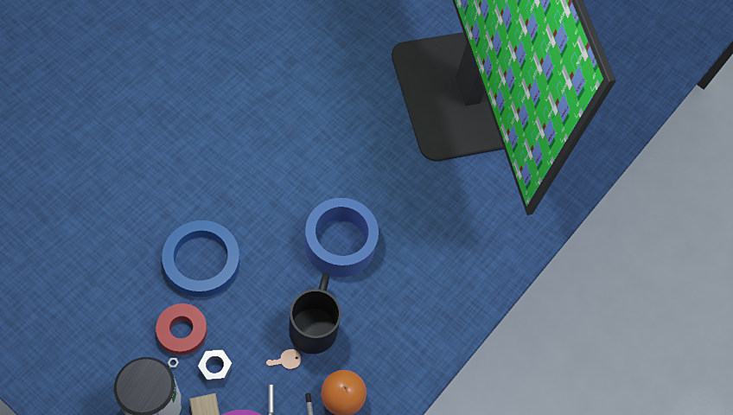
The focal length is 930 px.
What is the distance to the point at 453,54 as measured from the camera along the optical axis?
150.7cm

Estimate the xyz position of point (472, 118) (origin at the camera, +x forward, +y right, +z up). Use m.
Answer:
(1.459, 0.167, 0.140)

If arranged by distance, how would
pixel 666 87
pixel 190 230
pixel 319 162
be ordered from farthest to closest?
1. pixel 666 87
2. pixel 319 162
3. pixel 190 230

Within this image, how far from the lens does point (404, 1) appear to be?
5.100 feet

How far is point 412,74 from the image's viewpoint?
1.483 meters

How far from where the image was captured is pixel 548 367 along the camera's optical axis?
199.5 centimetres

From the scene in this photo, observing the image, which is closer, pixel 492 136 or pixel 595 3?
pixel 492 136

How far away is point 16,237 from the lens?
1318mm

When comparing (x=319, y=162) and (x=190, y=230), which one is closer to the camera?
(x=190, y=230)

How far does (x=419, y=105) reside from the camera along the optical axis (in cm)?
146.0

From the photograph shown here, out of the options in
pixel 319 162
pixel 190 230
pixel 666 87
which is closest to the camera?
pixel 190 230

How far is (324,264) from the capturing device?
1.307 meters

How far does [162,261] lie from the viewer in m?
1.298

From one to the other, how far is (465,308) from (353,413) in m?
0.230

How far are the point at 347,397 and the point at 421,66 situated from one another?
1.847 ft

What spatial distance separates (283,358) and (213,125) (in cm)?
38.3

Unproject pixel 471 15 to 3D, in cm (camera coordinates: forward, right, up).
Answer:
(132.9, 15.1, 27.5)

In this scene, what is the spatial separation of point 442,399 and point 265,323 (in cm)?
75.0

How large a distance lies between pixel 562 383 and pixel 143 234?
40.92 inches

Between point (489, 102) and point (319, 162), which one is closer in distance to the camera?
point (489, 102)

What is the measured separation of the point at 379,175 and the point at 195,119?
296 mm

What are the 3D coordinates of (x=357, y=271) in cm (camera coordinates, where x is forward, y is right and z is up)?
(133.8, -1.3, -9.3)

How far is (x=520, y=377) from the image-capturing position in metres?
1.980
